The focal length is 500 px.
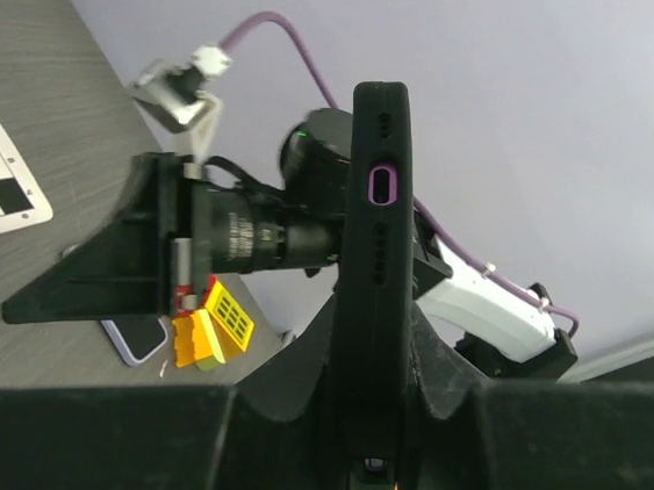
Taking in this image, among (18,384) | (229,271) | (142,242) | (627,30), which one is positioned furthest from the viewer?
(627,30)

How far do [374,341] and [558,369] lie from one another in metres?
0.472

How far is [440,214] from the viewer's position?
2.766ft

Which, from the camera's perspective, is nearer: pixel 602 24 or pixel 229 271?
pixel 229 271

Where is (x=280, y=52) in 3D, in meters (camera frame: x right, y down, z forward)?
(-0.071, -0.303, 0.796)

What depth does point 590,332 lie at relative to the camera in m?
0.878

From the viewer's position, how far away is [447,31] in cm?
74.2

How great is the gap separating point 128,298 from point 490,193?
0.649 m

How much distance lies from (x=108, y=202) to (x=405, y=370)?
0.670m

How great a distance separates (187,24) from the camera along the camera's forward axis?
2.672ft

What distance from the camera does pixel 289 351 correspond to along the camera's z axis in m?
0.093

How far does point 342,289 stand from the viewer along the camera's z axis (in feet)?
0.287

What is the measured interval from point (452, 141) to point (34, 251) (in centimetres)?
59.0

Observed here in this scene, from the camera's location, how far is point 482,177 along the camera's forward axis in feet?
2.659

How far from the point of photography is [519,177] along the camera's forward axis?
801 millimetres

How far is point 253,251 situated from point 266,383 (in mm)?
262

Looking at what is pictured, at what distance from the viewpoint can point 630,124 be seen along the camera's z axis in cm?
74.5

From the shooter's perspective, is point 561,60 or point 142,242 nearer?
point 142,242

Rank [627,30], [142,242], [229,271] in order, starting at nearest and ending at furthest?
[142,242] < [229,271] < [627,30]

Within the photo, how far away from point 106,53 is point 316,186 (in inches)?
25.79

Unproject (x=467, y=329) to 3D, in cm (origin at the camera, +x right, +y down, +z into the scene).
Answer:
(13.2, 7.8, 45.7)

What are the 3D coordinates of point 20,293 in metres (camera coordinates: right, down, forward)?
(-0.169, 0.027, 0.296)

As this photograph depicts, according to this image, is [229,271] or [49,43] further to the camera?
[49,43]
